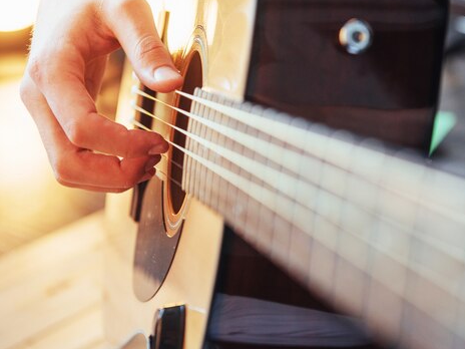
From where this photo was taken, how far away is the guitar sound hole in centimetres?
Around 52.4 centimeters.
Next: overall length of the guitar sound hole. Give it in centimetres.
About 10.5 centimeters.
